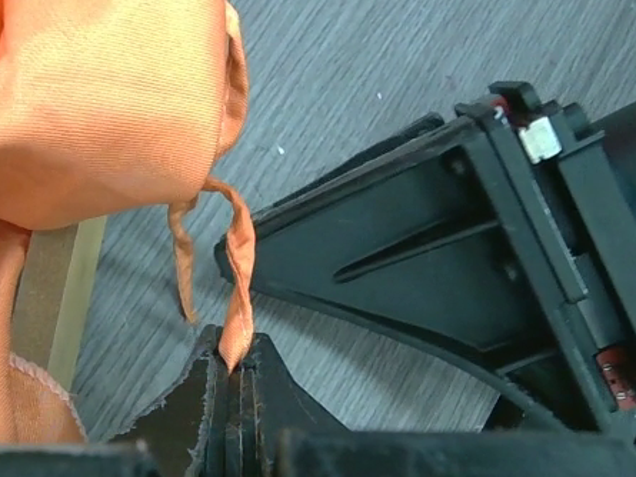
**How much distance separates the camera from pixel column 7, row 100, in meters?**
0.090

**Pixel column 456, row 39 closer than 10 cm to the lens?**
Nope.

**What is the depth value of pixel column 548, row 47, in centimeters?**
29.5

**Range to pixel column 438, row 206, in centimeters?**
16.7

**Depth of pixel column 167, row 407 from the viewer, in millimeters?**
93

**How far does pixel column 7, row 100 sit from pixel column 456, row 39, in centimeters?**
22.9

